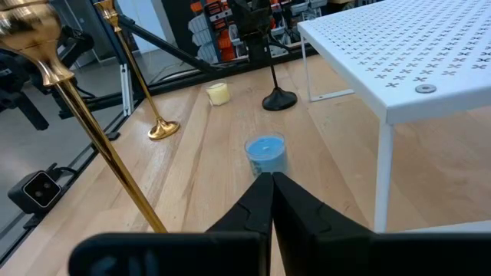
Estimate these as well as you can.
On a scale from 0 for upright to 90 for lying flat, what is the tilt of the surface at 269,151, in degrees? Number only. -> 88
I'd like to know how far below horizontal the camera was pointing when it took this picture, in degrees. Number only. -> 31
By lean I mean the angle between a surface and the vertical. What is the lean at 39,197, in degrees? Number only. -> 5
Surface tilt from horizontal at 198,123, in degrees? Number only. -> 0
